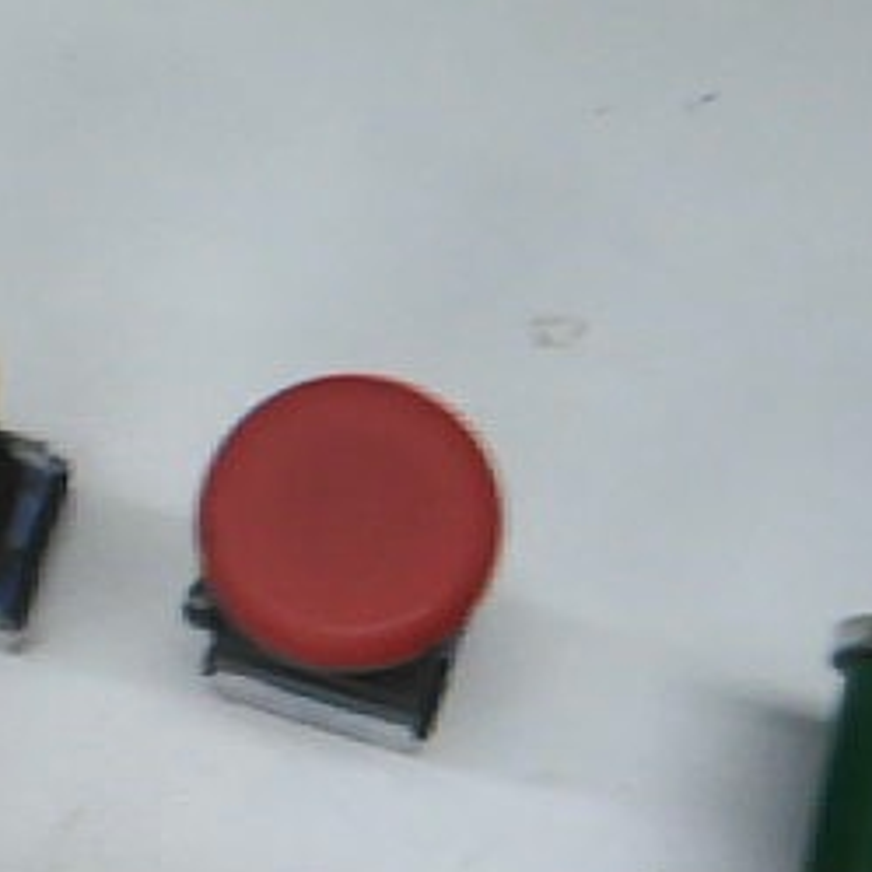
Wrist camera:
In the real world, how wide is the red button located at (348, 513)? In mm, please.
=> 36 mm
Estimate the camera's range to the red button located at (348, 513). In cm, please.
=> 21.2 cm
